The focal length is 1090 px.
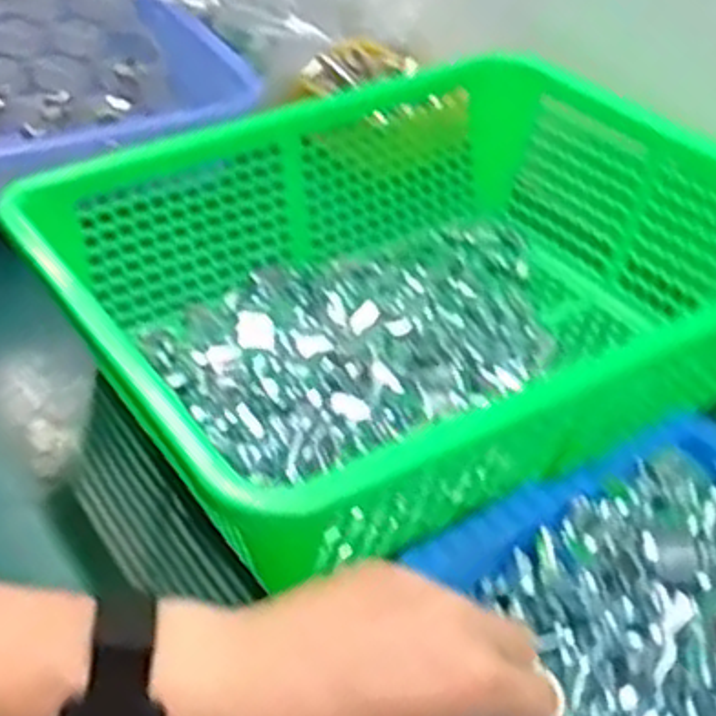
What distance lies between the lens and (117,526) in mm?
607

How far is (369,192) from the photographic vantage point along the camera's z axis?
2.440 ft

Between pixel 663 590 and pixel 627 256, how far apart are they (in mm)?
279

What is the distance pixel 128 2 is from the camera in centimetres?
89.0

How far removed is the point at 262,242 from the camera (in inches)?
27.87

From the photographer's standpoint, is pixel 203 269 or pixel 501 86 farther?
pixel 501 86

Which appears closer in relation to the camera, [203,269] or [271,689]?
[271,689]

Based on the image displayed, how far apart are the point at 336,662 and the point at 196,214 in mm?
365

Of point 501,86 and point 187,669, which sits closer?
point 187,669

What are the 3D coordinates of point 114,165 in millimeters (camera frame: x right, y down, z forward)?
(-147, -116, 637)

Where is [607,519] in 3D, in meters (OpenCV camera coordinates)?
(0.112, 0.073, 0.519)

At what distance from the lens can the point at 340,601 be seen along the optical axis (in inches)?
15.92

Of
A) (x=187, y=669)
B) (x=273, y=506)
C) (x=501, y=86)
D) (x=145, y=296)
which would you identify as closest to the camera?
(x=187, y=669)

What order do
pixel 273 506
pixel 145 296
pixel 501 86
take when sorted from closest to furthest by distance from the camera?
pixel 273 506 < pixel 145 296 < pixel 501 86

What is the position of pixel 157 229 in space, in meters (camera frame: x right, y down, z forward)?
(-0.124, -0.080, 0.663)

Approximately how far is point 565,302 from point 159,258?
26.3 centimetres

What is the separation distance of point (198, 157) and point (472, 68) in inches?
8.54

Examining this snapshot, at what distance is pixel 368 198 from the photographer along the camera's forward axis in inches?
29.30

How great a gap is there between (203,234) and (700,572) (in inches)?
13.87

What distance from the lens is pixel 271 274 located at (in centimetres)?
71.0

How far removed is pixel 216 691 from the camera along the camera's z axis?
0.367 metres

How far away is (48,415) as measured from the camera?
62.3 centimetres

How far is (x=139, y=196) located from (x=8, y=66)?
264 millimetres
